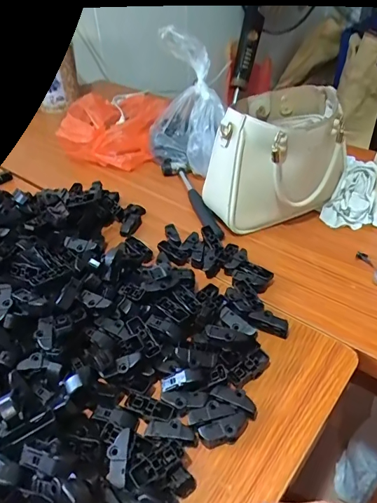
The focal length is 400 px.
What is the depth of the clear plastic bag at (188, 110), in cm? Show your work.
Edges: (193, 35), (183, 164)
Real size ≈ 23.8 cm
Size in the image = √((193 − 183)² + (164 − 35)²) = 129 px
Depth = focal length × real size ÷ size in the image = 400 × 23.8 ÷ 129 = 73.8 cm
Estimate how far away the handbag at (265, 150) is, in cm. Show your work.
Edges: (270, 91), (270, 227)
Real size ≈ 21.1 cm
Size in the image = 227 − 91 = 136 px
Depth = focal length × real size ÷ size in the image = 400 × 21.1 ÷ 136 = 62.1 cm
